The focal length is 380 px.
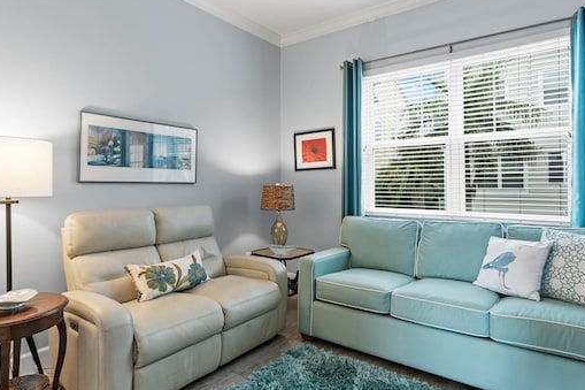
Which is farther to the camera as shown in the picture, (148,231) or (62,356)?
(148,231)

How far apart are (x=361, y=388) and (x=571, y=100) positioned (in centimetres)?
239

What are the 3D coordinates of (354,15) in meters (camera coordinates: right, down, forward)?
(0.62, -1.77, 3.61)

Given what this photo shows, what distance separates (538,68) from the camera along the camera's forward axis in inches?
109

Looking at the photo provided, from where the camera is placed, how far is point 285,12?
3.61 metres

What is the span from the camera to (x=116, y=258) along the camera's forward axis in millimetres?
2497

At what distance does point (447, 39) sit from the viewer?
10.3 feet

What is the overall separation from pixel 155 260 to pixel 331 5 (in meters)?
2.72

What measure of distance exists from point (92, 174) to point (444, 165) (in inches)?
110

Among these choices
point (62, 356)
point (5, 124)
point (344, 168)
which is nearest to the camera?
point (62, 356)

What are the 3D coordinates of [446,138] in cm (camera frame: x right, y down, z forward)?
(135, -49, 321)

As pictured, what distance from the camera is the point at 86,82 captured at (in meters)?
2.64

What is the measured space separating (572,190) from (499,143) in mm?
639

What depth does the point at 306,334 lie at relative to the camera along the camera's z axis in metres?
2.85

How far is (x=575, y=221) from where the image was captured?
250 centimetres

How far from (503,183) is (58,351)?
10.5 feet

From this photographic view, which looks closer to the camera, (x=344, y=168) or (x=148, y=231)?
(x=148, y=231)

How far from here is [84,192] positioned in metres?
2.66

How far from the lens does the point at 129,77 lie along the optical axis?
2.89 m

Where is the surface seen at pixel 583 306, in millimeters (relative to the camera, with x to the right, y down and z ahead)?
(1579, 603, 2013)

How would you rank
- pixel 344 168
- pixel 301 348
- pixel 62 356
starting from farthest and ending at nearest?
1. pixel 344 168
2. pixel 301 348
3. pixel 62 356

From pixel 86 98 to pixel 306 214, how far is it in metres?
2.31

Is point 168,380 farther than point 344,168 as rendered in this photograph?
No
